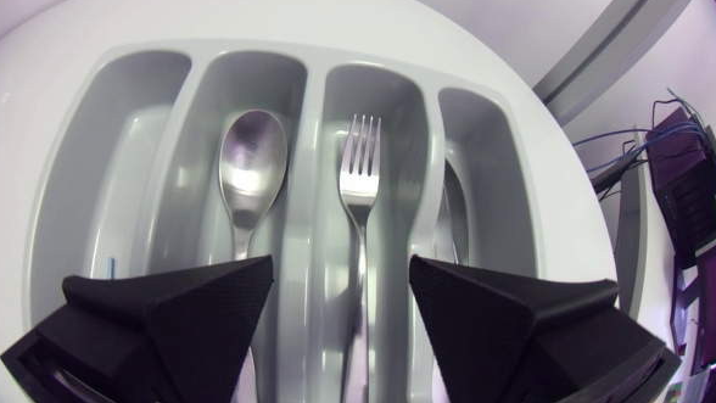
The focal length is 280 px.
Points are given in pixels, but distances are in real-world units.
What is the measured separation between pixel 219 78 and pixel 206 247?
0.096 meters

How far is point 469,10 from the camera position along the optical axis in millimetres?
393

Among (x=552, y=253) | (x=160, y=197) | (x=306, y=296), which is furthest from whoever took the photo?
(x=552, y=253)

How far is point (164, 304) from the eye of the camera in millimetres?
45

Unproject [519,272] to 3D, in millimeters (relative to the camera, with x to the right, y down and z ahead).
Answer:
(94, 42, 138)

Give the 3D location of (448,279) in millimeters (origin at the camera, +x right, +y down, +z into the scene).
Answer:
(27, 23, 78)

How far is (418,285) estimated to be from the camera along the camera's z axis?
100 mm

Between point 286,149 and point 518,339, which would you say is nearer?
point 518,339

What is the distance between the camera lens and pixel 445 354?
0.075 meters

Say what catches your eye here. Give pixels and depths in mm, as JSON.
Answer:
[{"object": "fork", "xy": [358, 168], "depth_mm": 173}, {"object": "spoon", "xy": [249, 157], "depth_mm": 146}]

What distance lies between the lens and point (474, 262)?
0.569 ft

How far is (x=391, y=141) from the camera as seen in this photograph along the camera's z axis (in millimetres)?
172

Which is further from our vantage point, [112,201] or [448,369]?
[112,201]

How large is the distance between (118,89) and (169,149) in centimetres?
9.6

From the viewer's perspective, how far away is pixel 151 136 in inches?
5.96

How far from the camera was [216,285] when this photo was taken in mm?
67

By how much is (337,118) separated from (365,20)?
0.166 metres

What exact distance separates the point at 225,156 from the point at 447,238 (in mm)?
148
